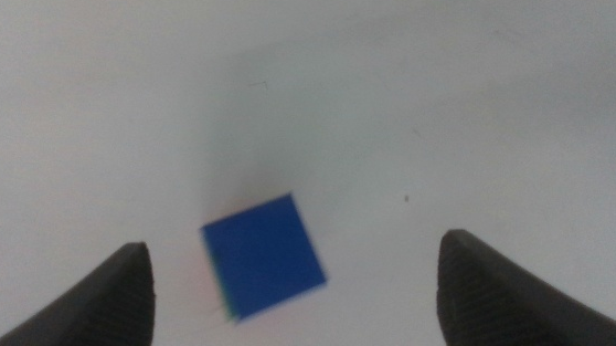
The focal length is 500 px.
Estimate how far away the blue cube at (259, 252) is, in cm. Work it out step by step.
Physical span ≈ 5.2 cm
Edges: (242, 211), (280, 302)
Span in pixels = √((280 − 242)² + (302 − 211)²) = 99 px
Distance = focal length × physical span / span in pixels = 500 × 5.2 / 99 = 26.3 cm
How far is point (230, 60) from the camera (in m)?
0.439
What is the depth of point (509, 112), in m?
0.460
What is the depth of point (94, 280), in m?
0.098
